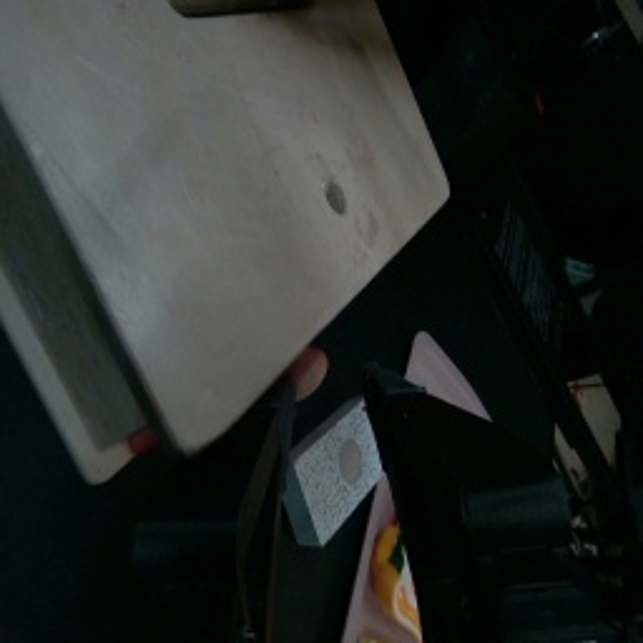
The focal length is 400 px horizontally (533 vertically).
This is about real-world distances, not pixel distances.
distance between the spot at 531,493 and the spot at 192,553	0.06 m
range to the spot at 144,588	0.07 m
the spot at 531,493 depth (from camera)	0.07 m
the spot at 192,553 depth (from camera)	0.07 m
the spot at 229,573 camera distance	0.07 m
